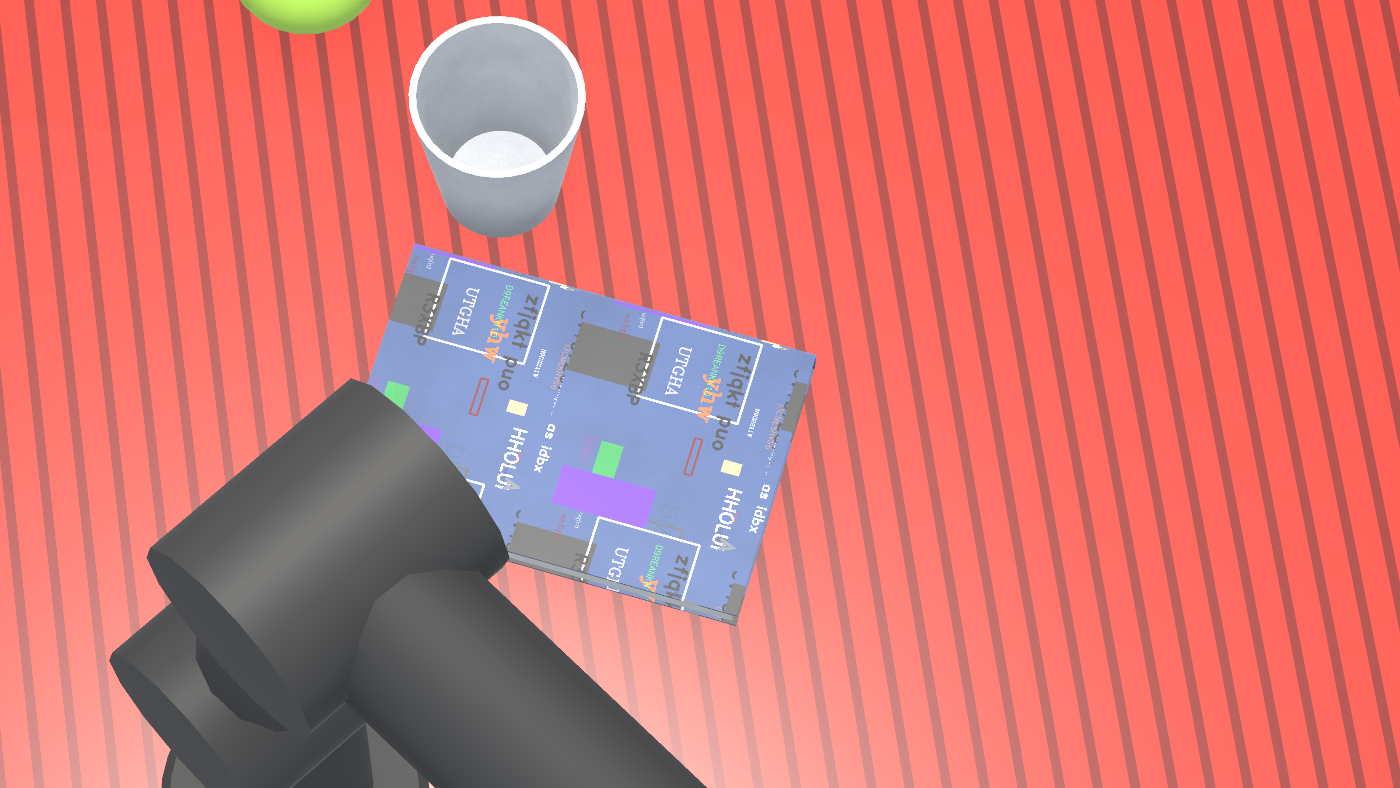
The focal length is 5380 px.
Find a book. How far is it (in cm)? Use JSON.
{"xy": [598, 426], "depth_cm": 222.2}
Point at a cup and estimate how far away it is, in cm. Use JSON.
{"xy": [498, 121], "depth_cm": 227.2}
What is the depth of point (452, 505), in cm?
175.4
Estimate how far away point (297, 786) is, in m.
2.03
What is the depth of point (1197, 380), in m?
2.25
